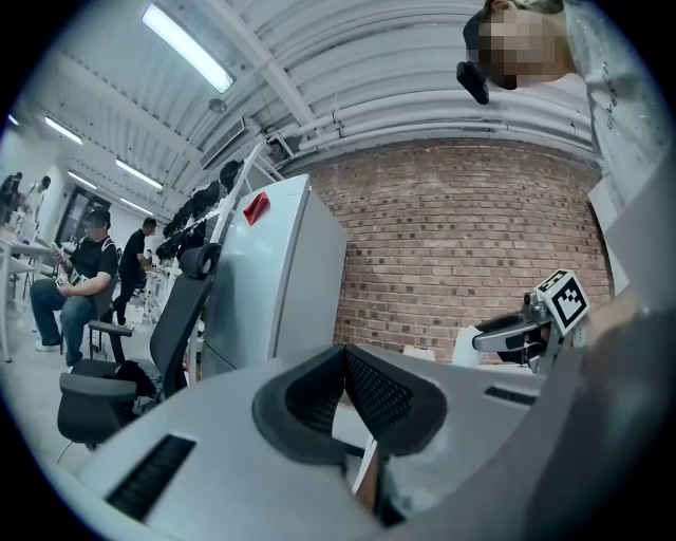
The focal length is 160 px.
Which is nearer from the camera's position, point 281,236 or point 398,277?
point 281,236

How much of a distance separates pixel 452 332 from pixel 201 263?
1.23 metres

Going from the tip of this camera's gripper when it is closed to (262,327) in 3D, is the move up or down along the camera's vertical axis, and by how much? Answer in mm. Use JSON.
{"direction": "down", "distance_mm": 148}

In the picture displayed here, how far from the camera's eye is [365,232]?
1.11 m

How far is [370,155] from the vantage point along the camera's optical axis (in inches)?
51.79

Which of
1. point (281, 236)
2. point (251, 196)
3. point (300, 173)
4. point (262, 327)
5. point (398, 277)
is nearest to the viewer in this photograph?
point (262, 327)

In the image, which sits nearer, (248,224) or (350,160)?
(248,224)

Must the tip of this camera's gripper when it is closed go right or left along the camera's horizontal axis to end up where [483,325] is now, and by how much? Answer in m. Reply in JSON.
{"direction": "right", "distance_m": 0.251}

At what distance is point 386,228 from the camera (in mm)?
1058

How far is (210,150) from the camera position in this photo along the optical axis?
1459 millimetres

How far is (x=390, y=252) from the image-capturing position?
100.3 centimetres

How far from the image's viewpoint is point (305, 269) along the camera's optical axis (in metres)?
0.66

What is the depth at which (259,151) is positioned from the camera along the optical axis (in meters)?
0.92

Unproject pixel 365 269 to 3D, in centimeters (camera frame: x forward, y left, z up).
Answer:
(103.7, -17.1, -1.4)

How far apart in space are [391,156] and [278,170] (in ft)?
4.54

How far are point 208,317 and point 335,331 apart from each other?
2.434 ft

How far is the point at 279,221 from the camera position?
1.973ft

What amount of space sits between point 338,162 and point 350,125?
382mm

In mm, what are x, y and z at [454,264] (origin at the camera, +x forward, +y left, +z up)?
(819, -674, 19)

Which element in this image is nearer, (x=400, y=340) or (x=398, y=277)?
(x=400, y=340)

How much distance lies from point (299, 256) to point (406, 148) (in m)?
1.40

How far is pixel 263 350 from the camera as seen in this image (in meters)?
0.47

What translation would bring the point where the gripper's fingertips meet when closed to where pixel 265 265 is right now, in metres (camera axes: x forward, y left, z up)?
(0.453, 0.285, 0.061)

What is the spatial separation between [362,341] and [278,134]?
6.667 ft

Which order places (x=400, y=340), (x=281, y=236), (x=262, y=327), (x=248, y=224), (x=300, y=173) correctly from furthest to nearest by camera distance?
1. (x=300, y=173)
2. (x=400, y=340)
3. (x=248, y=224)
4. (x=281, y=236)
5. (x=262, y=327)

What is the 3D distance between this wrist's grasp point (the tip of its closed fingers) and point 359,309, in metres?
0.91

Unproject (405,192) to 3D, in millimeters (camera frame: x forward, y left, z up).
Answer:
(1072, -483, 558)
